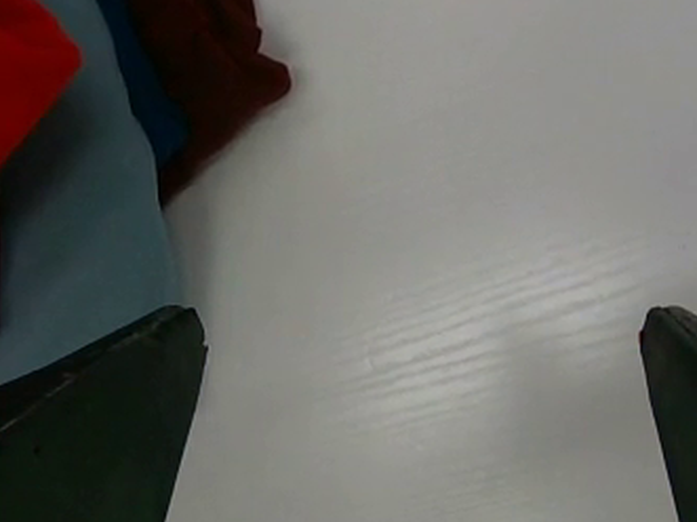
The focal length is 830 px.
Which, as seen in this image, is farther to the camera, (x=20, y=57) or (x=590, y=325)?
(x=590, y=325)

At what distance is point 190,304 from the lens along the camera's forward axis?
13.77 inches

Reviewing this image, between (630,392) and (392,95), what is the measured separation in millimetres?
145

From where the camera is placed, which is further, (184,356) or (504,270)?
(504,270)

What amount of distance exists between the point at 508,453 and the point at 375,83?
0.498 feet

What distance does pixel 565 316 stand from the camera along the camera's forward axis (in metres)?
0.295

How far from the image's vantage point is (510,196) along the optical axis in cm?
30.5

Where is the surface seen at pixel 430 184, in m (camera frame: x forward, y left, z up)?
(0.317, -0.032, 0.030)

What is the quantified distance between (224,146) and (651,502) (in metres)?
0.216

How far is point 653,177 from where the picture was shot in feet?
0.940

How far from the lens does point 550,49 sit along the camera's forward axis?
0.997 ft

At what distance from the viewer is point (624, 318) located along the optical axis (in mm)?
287

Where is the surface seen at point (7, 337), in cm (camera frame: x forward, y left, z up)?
(30.8, 12.0, -2.7)

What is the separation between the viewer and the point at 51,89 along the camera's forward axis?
0.246 metres

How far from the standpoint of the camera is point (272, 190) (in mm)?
340

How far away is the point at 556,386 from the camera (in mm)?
294

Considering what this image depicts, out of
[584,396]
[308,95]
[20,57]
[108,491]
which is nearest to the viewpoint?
[108,491]

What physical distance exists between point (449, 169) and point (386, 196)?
0.027 meters

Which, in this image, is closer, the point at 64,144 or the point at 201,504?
the point at 64,144

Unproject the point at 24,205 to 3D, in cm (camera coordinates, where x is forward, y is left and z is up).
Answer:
(30.3, 11.2, 2.0)

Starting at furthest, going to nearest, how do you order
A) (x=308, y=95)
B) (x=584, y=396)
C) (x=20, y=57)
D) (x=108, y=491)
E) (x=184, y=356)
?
(x=308, y=95), (x=584, y=396), (x=20, y=57), (x=184, y=356), (x=108, y=491)

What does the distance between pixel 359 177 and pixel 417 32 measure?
0.062 metres

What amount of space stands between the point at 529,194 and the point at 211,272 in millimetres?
134
